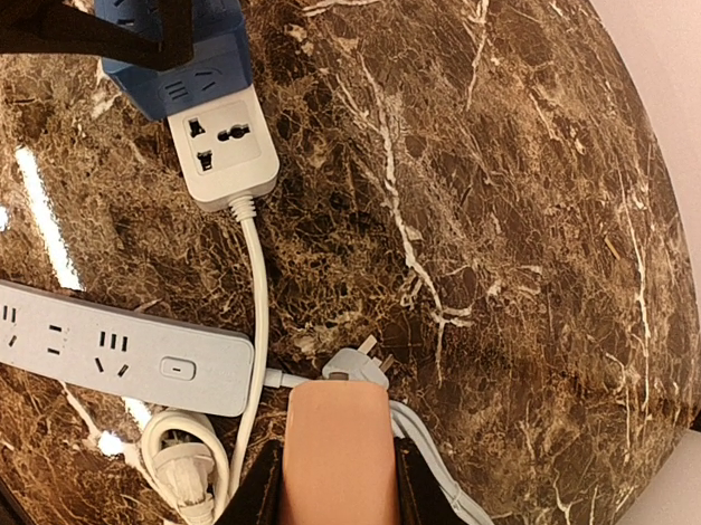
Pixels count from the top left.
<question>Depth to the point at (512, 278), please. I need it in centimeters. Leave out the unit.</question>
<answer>26.6</answer>
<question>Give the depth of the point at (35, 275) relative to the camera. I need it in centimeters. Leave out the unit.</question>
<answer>17.5</answer>
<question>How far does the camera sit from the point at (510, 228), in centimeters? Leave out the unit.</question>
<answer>26.6</answer>
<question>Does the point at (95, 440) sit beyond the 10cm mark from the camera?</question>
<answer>Yes.</answer>
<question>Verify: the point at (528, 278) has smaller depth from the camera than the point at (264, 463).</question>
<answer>No.</answer>
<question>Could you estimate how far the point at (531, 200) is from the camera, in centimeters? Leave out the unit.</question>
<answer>27.3</answer>
